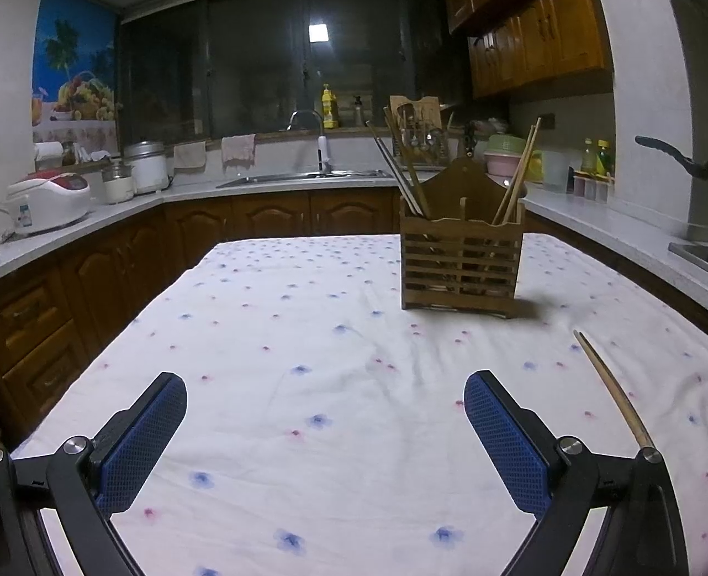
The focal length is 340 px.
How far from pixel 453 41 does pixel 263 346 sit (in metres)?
2.241

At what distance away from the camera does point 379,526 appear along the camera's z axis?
161mm

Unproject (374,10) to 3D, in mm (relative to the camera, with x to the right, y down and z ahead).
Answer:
(176, -1735, 1622)

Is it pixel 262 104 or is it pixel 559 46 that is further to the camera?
pixel 262 104

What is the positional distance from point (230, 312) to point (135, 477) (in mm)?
360

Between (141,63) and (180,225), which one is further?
(141,63)

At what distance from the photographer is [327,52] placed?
1.727 metres

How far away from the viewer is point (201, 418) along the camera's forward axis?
0.238 metres

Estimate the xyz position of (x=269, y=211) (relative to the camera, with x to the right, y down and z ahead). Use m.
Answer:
(-0.358, -0.324, 1.398)

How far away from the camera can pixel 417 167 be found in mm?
1693

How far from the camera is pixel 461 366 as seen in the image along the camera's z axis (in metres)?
0.305

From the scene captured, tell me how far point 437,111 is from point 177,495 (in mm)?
1902

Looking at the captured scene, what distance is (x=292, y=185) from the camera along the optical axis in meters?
1.350

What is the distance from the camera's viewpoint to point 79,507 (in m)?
0.039

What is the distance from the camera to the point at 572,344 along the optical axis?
319 mm

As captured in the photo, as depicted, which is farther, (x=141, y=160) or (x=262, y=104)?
(x=262, y=104)

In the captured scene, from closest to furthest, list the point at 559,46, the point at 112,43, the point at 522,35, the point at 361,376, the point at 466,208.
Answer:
the point at 361,376 → the point at 466,208 → the point at 559,46 → the point at 522,35 → the point at 112,43

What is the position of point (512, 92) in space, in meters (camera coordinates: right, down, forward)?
(0.833, -0.978, 1.396)

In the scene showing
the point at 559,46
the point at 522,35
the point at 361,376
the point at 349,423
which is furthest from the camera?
the point at 522,35

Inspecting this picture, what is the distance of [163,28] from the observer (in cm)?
154.7

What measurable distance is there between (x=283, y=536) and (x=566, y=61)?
140.3 centimetres

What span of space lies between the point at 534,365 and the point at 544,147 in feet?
5.584

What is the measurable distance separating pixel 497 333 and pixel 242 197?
1276mm
